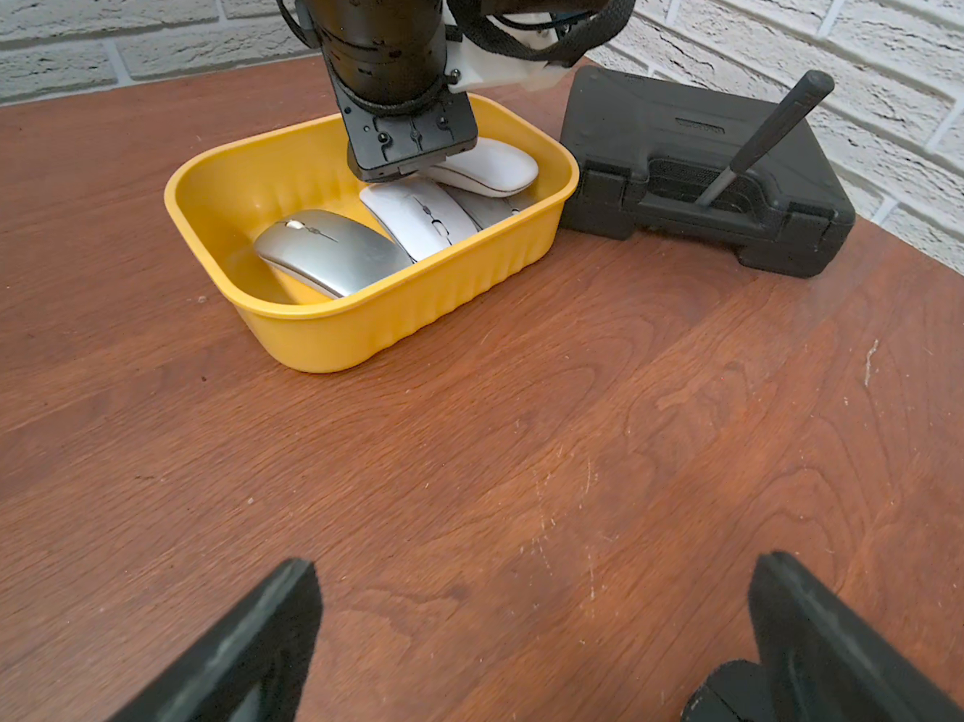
Is the silver mouse at [333, 249] less than 10 cm away from the gripper tips or not? True or false?
false
Is the black hard case at [701, 174] on the left or right of the gripper as seen in the photo?
My answer: right.
How far off are the gripper fingertips from the yellow storage box at [393, 332]?
It measures 21.4 cm.
Tool tip moves 80 cm along its heading. Still short of the black hard case at [701, 174] afterwards? True or false?
false
